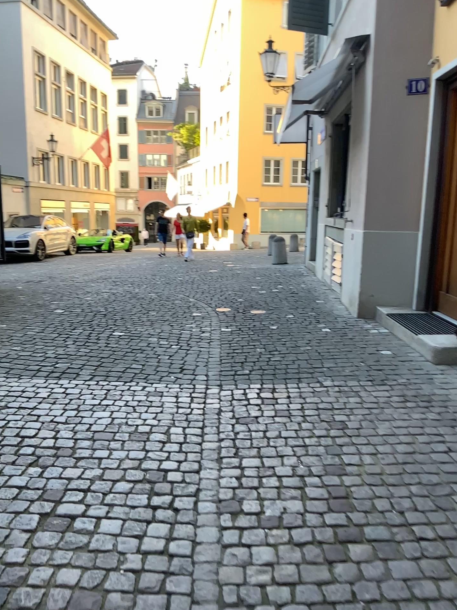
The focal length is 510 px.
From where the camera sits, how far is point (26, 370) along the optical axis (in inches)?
153

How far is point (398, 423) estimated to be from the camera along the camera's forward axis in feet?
9.87

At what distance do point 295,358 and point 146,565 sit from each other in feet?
8.83

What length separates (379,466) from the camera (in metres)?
2.51

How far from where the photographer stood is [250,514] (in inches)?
84.9

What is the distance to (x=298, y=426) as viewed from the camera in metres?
3.03

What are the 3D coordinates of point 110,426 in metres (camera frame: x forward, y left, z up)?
(2.99, 0.69, -0.71)

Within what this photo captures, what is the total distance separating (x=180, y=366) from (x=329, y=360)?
123 cm

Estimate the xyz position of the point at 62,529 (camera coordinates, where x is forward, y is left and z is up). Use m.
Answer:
(2.01, 0.65, -0.88)

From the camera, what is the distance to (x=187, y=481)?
7.97ft

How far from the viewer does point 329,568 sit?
5.99 feet

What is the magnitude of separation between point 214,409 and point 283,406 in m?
0.45

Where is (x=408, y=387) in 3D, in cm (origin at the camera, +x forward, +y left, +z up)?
(359, -126, -58)

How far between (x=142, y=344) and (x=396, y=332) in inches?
96.4

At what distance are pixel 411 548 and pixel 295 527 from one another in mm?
436

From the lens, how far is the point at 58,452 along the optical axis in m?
2.63

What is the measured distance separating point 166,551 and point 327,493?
77 centimetres

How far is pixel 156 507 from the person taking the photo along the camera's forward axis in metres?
2.20
